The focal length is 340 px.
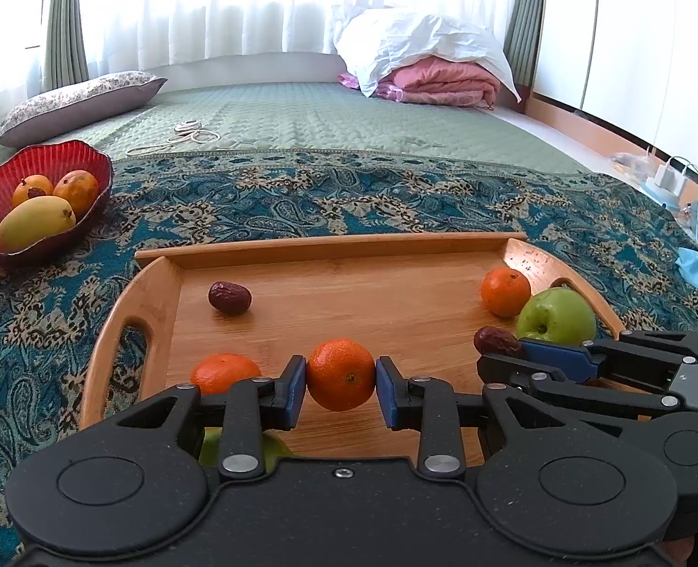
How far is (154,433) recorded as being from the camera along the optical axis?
0.210 ft

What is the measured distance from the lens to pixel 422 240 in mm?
303

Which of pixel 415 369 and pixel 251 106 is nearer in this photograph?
pixel 415 369

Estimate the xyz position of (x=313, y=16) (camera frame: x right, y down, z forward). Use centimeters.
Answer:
(-14.7, -116.3, 116.0)

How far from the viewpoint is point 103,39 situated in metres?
0.95

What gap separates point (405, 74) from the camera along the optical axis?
1089mm

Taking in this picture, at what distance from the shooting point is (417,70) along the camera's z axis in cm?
108.0

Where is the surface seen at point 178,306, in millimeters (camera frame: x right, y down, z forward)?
(-125, 17, 231)

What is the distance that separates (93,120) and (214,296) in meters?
1.14

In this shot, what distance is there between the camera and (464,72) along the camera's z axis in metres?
1.09

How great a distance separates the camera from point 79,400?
0.16m

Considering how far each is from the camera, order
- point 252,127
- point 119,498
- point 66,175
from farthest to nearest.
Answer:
point 252,127 → point 66,175 → point 119,498

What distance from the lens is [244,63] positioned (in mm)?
1256

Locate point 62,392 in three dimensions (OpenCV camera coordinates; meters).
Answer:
(-0.190, 0.073, 0.161)

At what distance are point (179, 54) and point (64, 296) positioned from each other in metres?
1.46

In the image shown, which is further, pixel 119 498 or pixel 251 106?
pixel 251 106

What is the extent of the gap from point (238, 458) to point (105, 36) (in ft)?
5.93

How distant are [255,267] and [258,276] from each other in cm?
1.2

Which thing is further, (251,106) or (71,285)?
(251,106)

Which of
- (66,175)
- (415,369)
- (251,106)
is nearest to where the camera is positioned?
(415,369)

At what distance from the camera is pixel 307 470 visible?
2.33 inches

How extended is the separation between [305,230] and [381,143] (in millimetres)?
367

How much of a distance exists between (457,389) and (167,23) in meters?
1.69
